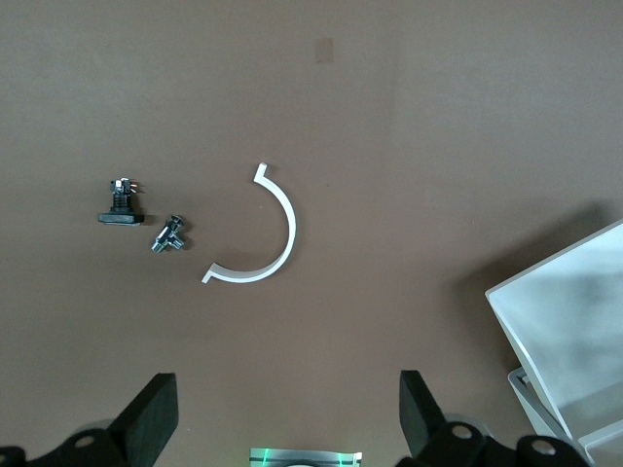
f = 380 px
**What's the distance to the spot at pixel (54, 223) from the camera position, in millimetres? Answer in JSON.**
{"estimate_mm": 559}

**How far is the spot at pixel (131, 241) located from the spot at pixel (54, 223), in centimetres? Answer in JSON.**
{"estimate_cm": 11.8}

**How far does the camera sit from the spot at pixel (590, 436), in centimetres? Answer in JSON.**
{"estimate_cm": 45.2}

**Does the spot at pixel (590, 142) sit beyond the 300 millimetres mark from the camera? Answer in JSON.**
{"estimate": true}

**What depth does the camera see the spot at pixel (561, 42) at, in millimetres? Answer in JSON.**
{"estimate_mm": 482}

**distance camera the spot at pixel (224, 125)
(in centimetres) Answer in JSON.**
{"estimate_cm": 51.7}

